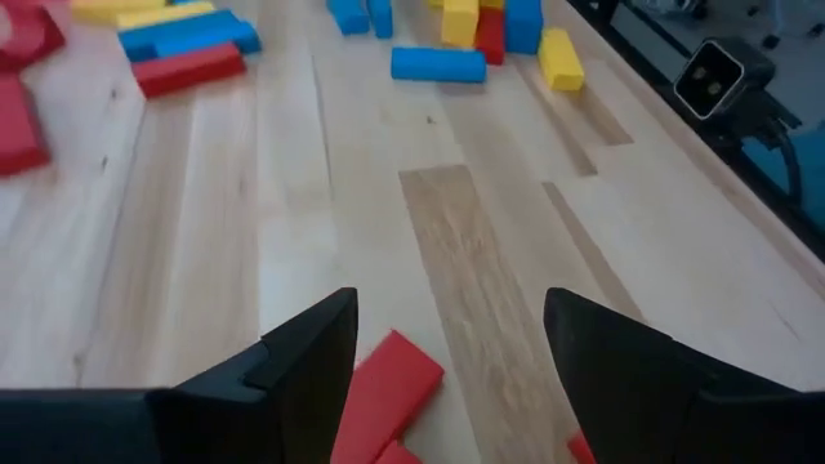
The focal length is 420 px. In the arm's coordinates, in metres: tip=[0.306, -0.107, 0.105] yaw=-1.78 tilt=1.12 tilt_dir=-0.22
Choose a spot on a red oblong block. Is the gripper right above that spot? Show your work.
Red oblong block: pixel (485, 45)
Where the gripper would land: (436, 432)
Error right in the image ≈ 0.046 m
Error up in the image ≈ 0.293 m
Image right, in the arm's axes = (cos(yaw), sin(yaw)) = (cos(-1.78), sin(-1.78)) = (-0.208, -0.978)
Image up, in the arm's axes = (-sin(yaw), cos(yaw)) = (0.978, -0.208)
Move = error right * image right + error up * image up = 0.046 * (-0.208, -0.978) + 0.293 * (0.978, -0.208) = (0.277, -0.106) m
Goal = tip + move = (0.306, -0.107) + (0.277, -0.106) = (0.583, -0.213) m
Length of the move = sqrt(0.277^2 + (-0.106)^2) = 0.297 m
Lined up (within 0.02 m)? 0.297 >= 0.02, so no
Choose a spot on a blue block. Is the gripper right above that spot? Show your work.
Blue block: pixel (445, 65)
Where the gripper would land: (436, 432)
Error right in the image ≈ 0.012 m
Error up in the image ≈ 0.262 m
Image right, in the arm's axes = (cos(yaw), sin(yaw)) = (cos(-1.78), sin(-1.78)) = (-0.208, -0.978)
Image up, in the arm's axes = (-sin(yaw), cos(yaw)) = (0.978, -0.208)
Move = error right * image right + error up * image up = 0.012 * (-0.208, -0.978) + 0.262 * (0.978, -0.208) = (0.254, -0.066) m
Goal = tip + move = (0.306, -0.107) + (0.254, -0.066) = (0.560, -0.173) m
Length of the move = sqrt(0.254^2 + (-0.066)^2) = 0.262 m
Lined up (within 0.02 m)? 0.262 >= 0.02, so no
